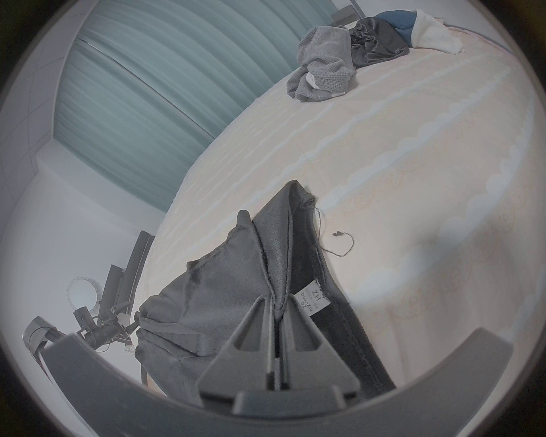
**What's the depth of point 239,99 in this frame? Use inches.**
Roughly 41.8 inches

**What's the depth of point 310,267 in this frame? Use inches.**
Roughly 4.1 inches

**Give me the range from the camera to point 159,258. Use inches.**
Roughly 18.9 inches

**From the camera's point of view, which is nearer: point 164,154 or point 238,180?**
Point 238,180

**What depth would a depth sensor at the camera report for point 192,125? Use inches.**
Roughly 45.7 inches

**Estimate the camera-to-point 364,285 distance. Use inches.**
Roughly 3.1 inches

